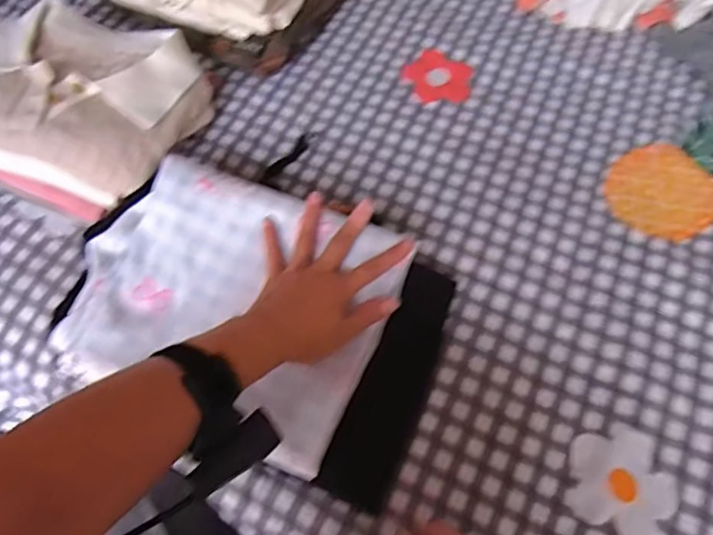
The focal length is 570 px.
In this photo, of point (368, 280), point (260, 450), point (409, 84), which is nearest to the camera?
point (260, 450)

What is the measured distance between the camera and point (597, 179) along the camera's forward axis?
63.6 cm

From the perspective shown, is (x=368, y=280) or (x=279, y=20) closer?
(x=368, y=280)

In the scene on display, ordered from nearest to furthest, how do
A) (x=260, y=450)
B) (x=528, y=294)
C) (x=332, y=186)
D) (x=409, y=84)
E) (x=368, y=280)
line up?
1. (x=260, y=450)
2. (x=368, y=280)
3. (x=528, y=294)
4. (x=332, y=186)
5. (x=409, y=84)

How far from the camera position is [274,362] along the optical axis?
45.4 cm

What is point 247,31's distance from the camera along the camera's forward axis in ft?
2.33

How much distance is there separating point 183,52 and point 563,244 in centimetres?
47.3

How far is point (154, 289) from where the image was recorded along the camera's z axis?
1.746 ft

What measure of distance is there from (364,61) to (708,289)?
483 mm

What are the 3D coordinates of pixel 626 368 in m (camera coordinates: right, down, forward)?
(0.252, 0.093, 0.526)

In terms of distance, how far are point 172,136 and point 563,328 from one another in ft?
1.48

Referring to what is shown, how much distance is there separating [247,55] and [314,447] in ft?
1.61

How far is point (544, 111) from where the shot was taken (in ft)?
2.25

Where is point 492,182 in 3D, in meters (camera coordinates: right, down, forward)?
(0.154, -0.097, 0.633)

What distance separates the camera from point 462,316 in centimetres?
56.1

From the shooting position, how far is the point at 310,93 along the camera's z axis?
0.71m

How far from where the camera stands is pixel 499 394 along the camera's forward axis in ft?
1.73

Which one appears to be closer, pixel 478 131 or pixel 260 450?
pixel 260 450

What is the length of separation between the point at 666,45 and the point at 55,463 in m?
0.81

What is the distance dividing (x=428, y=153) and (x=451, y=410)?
298 mm

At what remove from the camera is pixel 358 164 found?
2.145 feet

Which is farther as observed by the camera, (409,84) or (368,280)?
(409,84)

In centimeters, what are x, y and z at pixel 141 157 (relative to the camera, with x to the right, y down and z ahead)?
(-22.2, -11.5, 59.4)
